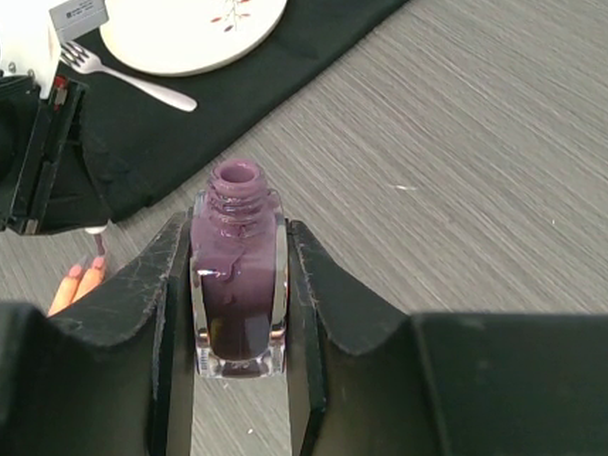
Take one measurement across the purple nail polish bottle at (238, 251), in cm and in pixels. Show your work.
Actual size ≈ 4.9 cm
Endpoints: (238, 160), (238, 375)
Size in pixels = 375 - 160 = 215 px
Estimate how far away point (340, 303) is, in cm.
8.8
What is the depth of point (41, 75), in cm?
31.4
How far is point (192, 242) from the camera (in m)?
0.119
